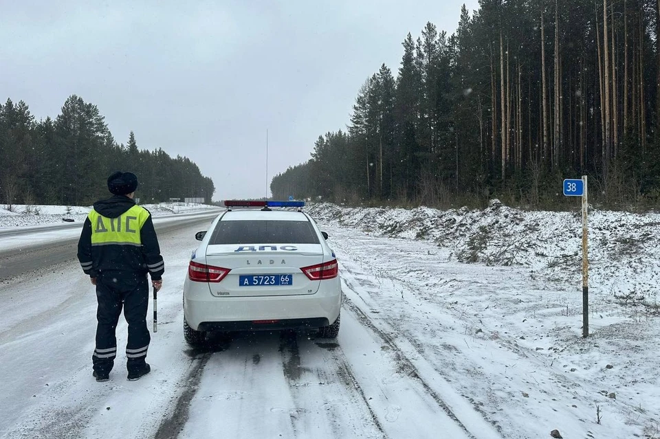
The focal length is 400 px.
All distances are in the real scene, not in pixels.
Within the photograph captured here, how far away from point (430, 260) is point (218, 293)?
27.4 ft

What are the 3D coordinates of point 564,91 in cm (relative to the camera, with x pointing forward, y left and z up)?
(3416, -2022, 1102)

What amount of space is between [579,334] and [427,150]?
3836 centimetres

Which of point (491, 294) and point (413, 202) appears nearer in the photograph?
point (491, 294)

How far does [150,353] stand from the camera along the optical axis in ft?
15.1

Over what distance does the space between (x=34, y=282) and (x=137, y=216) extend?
22.9 ft

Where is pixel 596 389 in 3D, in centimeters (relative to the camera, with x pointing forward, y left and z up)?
(376, -253, -161)

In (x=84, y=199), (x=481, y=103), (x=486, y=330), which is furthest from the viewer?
(x=84, y=199)

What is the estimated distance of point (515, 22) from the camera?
27.9 meters

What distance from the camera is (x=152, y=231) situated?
4.09 m

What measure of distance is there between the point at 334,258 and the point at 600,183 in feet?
46.2

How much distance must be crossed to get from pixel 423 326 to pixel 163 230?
2229 centimetres

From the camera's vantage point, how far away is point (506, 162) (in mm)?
24656

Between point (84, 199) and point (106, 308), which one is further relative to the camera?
point (84, 199)

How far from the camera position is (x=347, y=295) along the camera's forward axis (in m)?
7.57

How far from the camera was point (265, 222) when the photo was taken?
5.36m

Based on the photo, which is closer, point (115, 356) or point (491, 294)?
point (115, 356)

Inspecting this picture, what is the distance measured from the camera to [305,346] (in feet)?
16.0

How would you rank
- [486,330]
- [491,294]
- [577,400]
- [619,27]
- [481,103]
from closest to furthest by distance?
[577,400] → [486,330] → [491,294] → [619,27] → [481,103]

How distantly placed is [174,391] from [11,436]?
1159 mm

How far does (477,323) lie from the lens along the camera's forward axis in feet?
19.3

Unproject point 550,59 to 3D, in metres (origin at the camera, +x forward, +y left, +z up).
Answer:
(30.00, -16.67, 12.12)

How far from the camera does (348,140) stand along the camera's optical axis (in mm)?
72000
